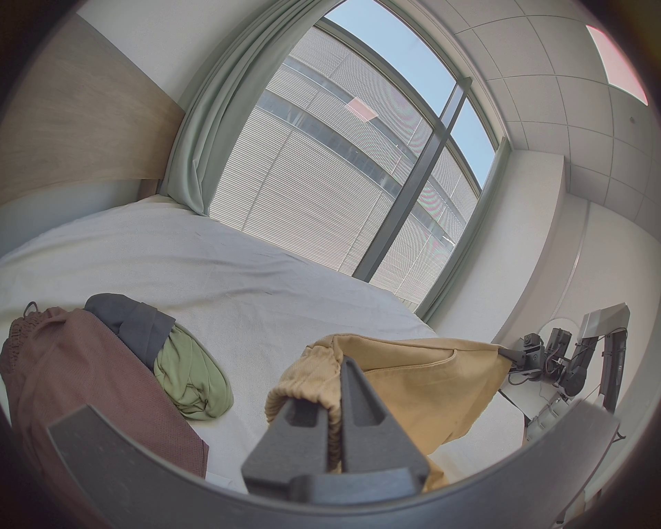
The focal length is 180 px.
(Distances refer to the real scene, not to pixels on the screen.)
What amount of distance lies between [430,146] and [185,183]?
74.20 inches

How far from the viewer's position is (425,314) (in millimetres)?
1879

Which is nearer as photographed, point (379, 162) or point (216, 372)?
point (216, 372)

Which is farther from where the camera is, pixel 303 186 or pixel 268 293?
pixel 303 186

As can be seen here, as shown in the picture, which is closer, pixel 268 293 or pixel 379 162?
pixel 268 293

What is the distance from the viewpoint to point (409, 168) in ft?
4.631

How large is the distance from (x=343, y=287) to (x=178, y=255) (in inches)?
32.25

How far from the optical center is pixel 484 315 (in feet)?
4.771

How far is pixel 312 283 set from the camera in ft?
2.773

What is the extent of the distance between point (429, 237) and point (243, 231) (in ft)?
5.588

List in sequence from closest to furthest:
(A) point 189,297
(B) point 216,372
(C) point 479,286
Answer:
(B) point 216,372 < (A) point 189,297 < (C) point 479,286

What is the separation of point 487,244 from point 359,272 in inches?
61.61

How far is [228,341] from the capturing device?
0.998ft

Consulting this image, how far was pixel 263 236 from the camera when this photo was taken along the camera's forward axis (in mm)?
1158

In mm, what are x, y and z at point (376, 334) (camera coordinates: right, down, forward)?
(185, 279, 670)

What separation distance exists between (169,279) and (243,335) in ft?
0.736

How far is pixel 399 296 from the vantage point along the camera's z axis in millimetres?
1821

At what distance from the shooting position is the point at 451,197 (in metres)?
1.619

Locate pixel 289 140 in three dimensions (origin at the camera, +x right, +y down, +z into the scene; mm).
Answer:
(-261, -793, 980)

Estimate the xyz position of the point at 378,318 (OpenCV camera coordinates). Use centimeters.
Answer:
(24.2, 26.7, 85.6)

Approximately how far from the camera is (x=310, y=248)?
52.94 inches

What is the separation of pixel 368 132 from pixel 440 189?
93.0cm

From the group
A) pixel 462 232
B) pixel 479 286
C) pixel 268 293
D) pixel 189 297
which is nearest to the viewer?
pixel 189 297
